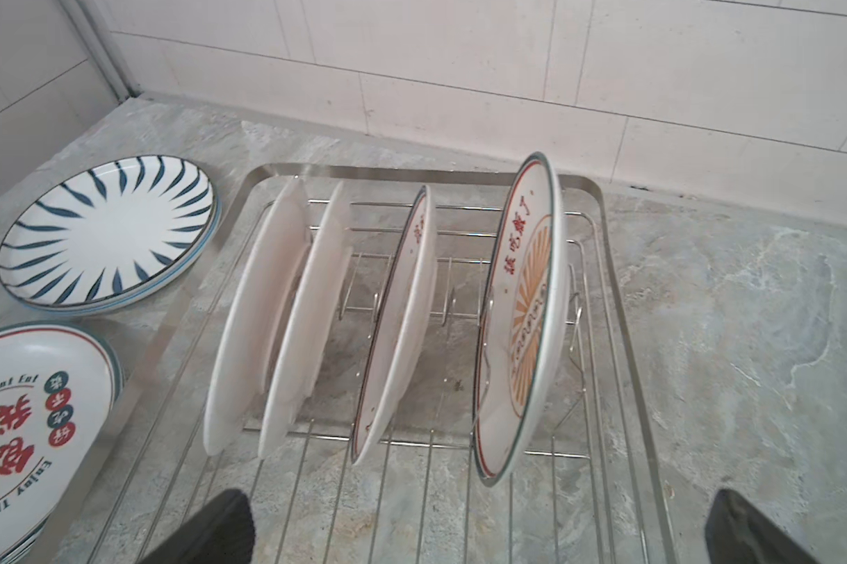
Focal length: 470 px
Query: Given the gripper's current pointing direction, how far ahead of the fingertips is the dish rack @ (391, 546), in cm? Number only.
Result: 14.5
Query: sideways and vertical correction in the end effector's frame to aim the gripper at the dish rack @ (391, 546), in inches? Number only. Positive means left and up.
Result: (2.0, -9.2)
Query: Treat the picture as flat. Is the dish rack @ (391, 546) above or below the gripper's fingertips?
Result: below
